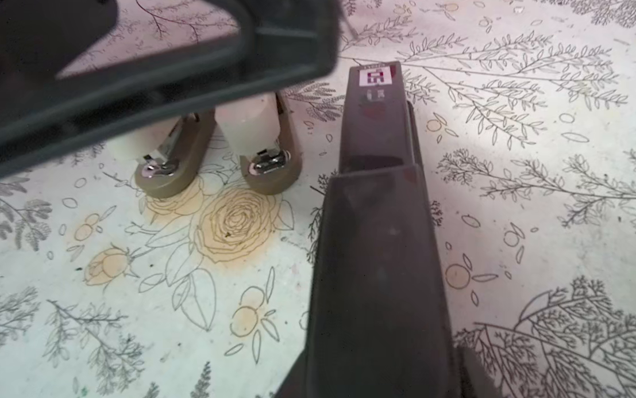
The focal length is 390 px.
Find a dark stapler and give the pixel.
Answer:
[376,233]

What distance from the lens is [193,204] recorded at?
7.73 inches

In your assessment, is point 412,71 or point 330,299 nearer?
point 330,299

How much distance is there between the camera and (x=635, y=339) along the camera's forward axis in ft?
0.38

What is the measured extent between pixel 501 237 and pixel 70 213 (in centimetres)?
20.2

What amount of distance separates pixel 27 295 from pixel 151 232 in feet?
0.17

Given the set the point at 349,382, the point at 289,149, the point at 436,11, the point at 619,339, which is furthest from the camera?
the point at 436,11

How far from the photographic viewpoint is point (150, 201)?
20.5 cm

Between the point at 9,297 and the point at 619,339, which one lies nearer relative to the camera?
the point at 619,339

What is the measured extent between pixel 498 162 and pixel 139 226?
16.6cm

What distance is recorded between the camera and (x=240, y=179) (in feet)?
0.65

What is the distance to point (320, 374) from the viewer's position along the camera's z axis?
72mm

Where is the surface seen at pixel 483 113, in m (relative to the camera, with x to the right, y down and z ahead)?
(0.081, -0.039, 0.177)

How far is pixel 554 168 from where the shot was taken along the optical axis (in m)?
0.15

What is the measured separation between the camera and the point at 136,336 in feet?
0.55

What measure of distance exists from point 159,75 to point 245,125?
3.59 inches

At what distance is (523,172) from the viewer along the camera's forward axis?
15.5 cm

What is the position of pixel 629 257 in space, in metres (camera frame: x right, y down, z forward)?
(0.113, 0.020, 0.126)
